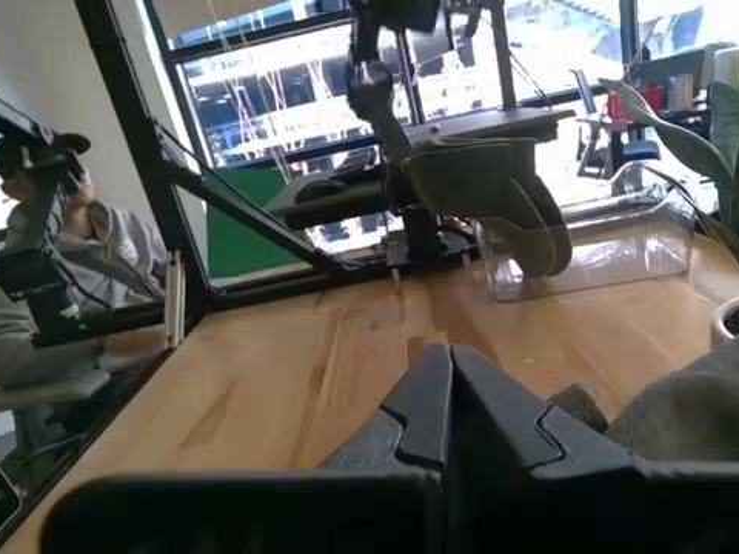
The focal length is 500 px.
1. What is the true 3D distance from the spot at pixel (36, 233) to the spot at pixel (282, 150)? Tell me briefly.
I'd say 328 centimeters.
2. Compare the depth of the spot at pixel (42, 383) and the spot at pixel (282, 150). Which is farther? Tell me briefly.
The farther one is the spot at pixel (282, 150).
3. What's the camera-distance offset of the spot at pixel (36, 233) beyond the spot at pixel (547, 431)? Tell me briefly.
Depth difference is 74 centimeters.
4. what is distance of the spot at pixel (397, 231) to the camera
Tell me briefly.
87 centimeters or so.
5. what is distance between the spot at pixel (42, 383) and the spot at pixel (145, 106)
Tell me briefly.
Roughly 73 centimeters.
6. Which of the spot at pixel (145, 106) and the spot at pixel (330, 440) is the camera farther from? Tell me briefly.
The spot at pixel (145, 106), it's more distant.
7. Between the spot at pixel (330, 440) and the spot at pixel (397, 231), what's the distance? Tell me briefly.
It's about 51 centimeters.
